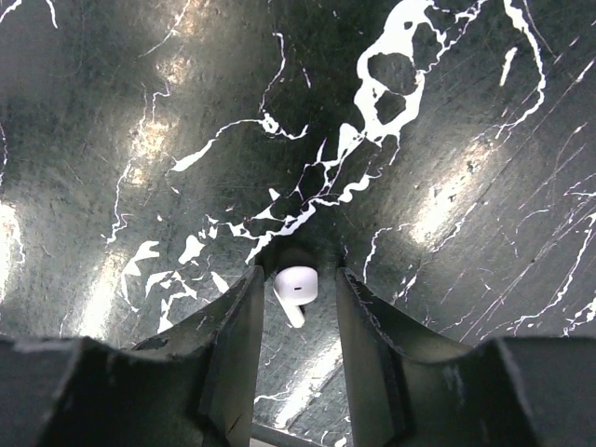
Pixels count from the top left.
Question: Which has the lower depth value, the spot at <273, 304> or the spot at <436, 146>? Answer in JSON.
Answer: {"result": "spot at <436, 146>"}

Question: Please tell me whether the spot at <462, 177> or the spot at <307, 23> is farther from the camera. Answer in JSON.
Answer: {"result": "spot at <462, 177>"}

Question: Camera distance of the spot at <304, 365>, in mm? Answer in JSON.
Answer: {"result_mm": 177}

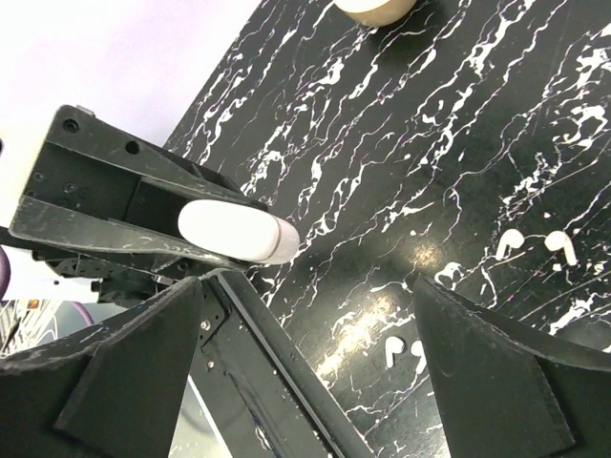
Question: Which has the lower depth value, the spot at <249, 410> or the spot at <288, 239>? Answer in JSON.
Answer: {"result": "spot at <288, 239>"}

Question: Please tell me whether the spot at <242, 338> or the spot at <153, 258> is farther from the camera. Answer in JSON.
Answer: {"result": "spot at <242, 338>"}

Question: Camera distance of the spot at <143, 147>, in mm? Answer in JSON.
Answer: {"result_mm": 201}

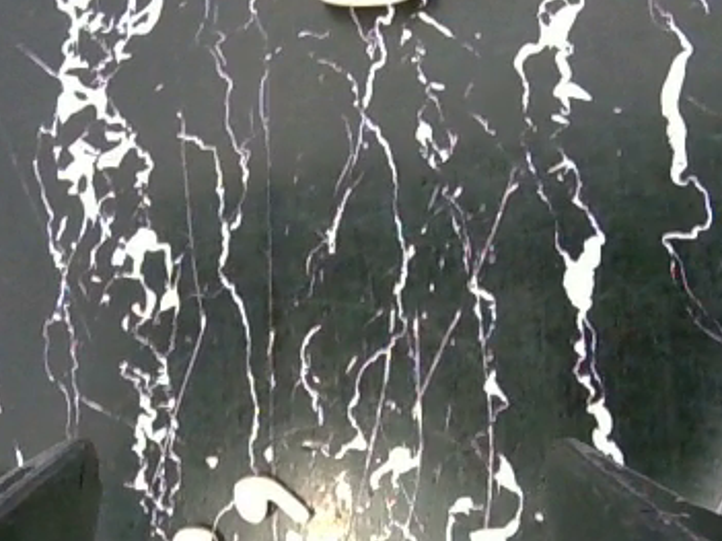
Question: Which has the lower depth value, the spot at <19, 420> or the spot at <513, 369>? Answer in JSON.
Answer: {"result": "spot at <513, 369>"}

Question: Camera distance of the spot at <103, 182>, in mm? Answer in JSON.
Answer: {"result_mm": 375}

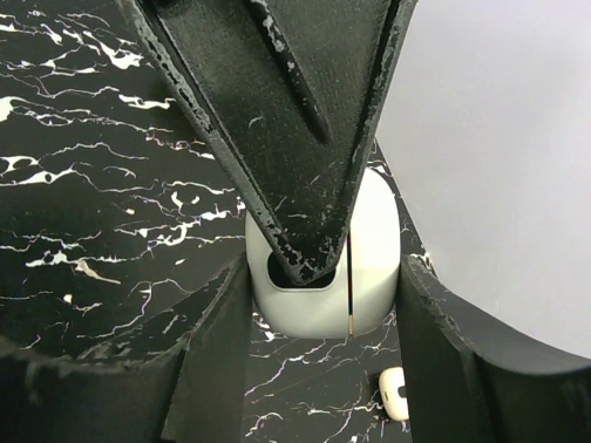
Question: Which has the lower depth value, the spot at <477, 91> or the spot at <231, 247>? Answer in JSON.
Answer: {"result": "spot at <231, 247>"}

Question: Camera distance of the spot at <154, 130>, in mm? Answer in JSON.
Answer: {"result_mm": 453}

